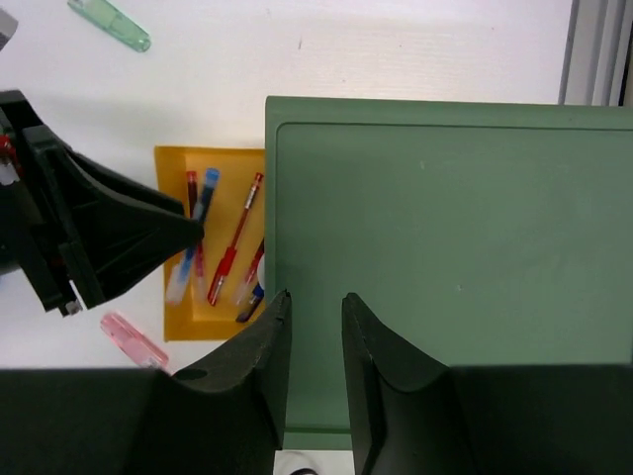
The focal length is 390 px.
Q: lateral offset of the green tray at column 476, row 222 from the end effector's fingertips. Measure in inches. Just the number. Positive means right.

3.2

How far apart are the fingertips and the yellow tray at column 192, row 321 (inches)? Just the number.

12.1

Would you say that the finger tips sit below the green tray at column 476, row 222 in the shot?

yes

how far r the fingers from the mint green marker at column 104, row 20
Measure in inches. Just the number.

15.6

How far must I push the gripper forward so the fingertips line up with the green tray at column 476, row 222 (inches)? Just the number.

2.3

